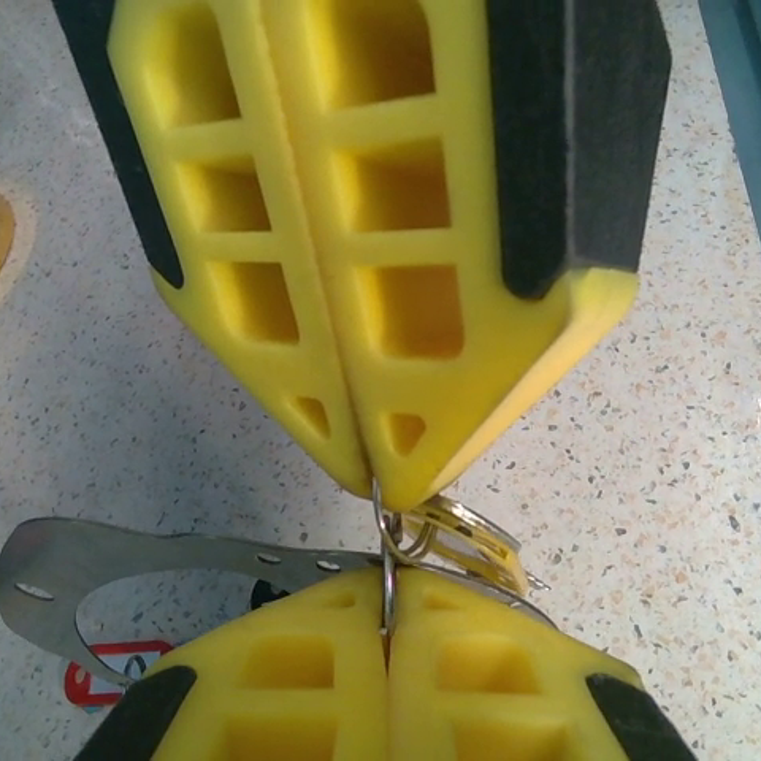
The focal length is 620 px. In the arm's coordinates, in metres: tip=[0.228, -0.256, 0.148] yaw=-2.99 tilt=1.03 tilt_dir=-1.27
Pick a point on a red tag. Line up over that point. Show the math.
Red tag: pixel (130, 658)
Going straight down, the gripper lands at: (484, 684)
Offset right in the picture ≈ -0.135 m
Offset up in the picture ≈ 0.009 m
Picture right, in the arm's axes = (cos(yaw), sin(yaw)) = (cos(-2.99), sin(-2.99)) = (-0.989, -0.151)
Picture up, in the arm's axes = (-sin(yaw), cos(yaw)) = (0.151, -0.989)
Move = offset right × picture right + offset up × picture up = -0.135 × (-0.989, -0.151) + 0.009 × (0.151, -0.989) = (0.135, 0.011) m
New position = tip + move = (0.228, -0.256) + (0.135, 0.011) = (0.363, -0.245) m
Length of the move = √(0.135² + 0.011²) = 0.135 m
Lined up before the move (within 0.02 m)? 0.135 ≥ 0.02, so no
